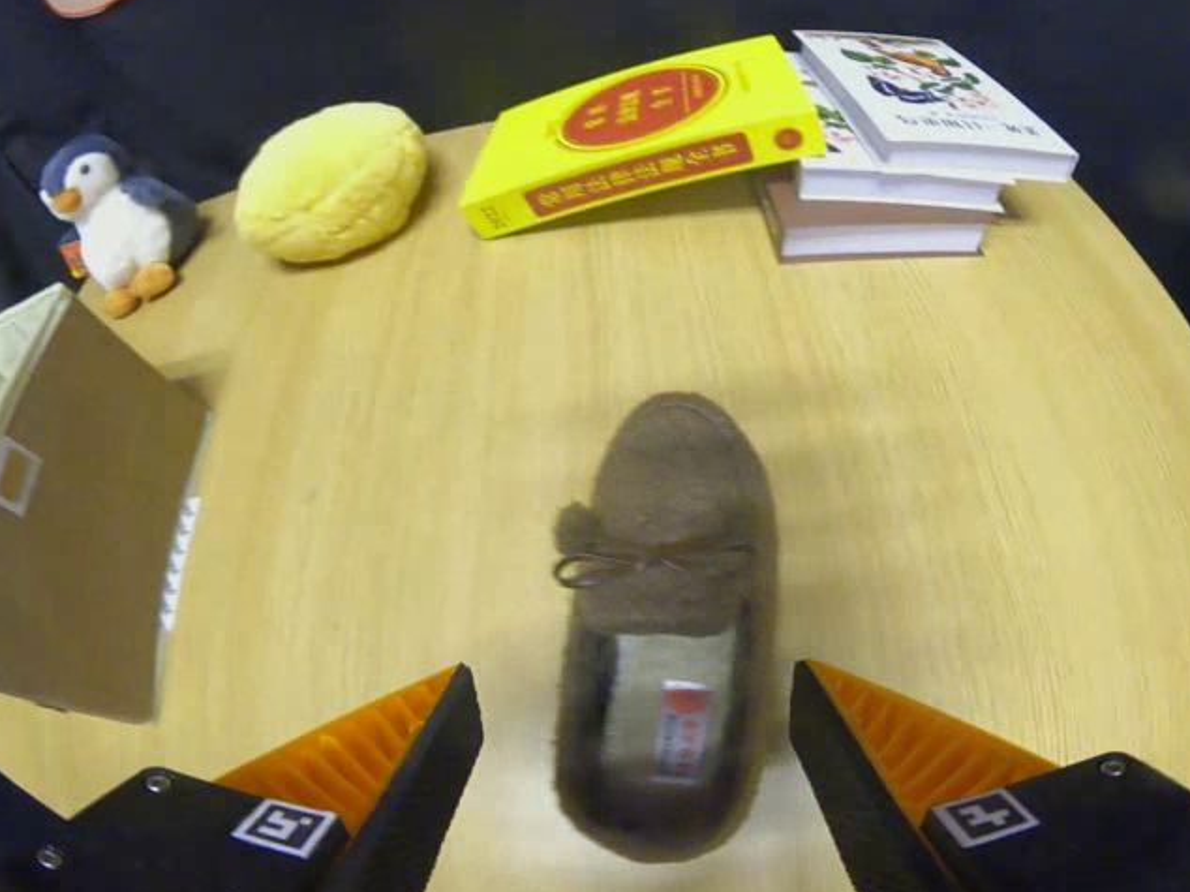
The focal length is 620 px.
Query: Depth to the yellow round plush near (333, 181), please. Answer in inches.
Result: approx. 15.2 inches
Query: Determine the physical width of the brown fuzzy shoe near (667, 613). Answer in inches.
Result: approx. 3.0 inches
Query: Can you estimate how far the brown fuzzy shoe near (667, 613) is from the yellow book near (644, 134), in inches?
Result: approx. 13.9 inches
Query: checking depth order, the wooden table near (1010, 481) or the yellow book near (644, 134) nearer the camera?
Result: the wooden table
